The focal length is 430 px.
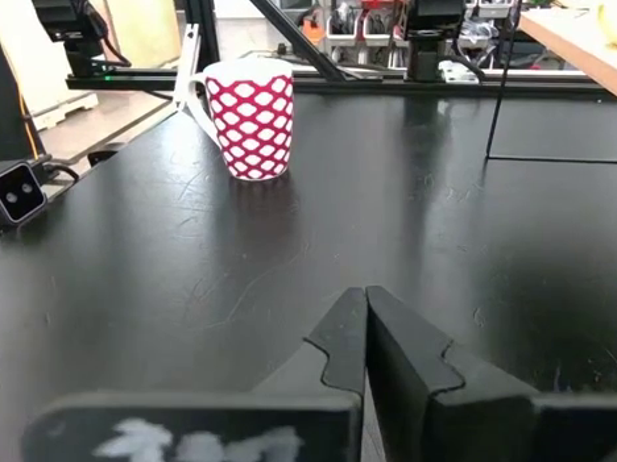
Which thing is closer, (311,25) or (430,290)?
(430,290)

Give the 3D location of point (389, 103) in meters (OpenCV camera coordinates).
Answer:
(0.129, -0.203, 0.669)

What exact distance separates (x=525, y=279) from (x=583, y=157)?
0.263 metres

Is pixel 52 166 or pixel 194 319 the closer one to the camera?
pixel 194 319

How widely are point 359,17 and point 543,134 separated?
7.738 feet

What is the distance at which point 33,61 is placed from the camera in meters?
2.811

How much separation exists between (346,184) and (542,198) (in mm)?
191

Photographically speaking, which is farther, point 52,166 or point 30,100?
point 30,100

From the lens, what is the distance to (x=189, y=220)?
1.283ft

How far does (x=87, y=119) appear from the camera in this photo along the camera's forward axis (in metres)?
3.210

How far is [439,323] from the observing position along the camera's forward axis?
272 millimetres

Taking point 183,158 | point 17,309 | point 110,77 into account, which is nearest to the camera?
point 17,309

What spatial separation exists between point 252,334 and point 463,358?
0.219m

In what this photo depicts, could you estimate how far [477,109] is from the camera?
629mm

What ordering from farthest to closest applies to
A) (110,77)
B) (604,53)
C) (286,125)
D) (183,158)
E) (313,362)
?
(110,77) → (183,158) → (286,125) → (604,53) → (313,362)

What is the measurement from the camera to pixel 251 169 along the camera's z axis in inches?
17.24

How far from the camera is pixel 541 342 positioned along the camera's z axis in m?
0.254

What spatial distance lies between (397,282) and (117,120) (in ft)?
10.932

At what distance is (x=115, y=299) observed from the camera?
304 mm

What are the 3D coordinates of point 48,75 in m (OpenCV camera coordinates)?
(-1.780, -1.064, 2.921)

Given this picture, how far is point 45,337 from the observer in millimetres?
275

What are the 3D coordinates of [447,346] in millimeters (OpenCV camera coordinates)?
(23, 19, 69)

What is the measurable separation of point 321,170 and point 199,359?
27.0 cm
